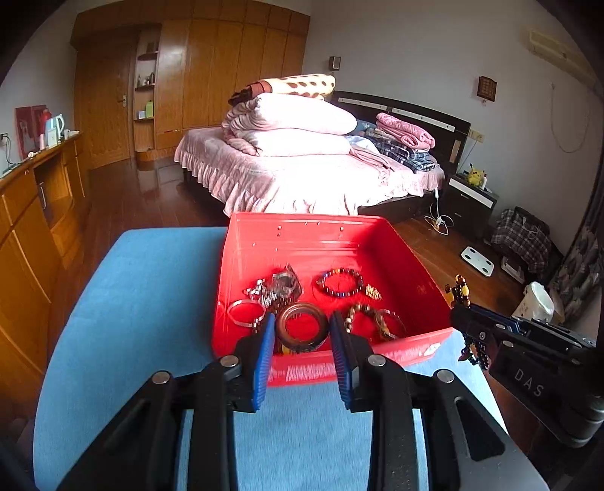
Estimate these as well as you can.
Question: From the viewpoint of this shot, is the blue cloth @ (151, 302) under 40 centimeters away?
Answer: Yes.

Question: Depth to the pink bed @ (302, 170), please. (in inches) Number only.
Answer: 37.3

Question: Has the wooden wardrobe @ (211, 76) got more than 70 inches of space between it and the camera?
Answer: Yes.

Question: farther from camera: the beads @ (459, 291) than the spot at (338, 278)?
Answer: No.

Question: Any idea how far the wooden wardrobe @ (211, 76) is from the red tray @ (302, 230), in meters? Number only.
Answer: 3.310

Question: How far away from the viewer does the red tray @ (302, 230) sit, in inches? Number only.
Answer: 14.3

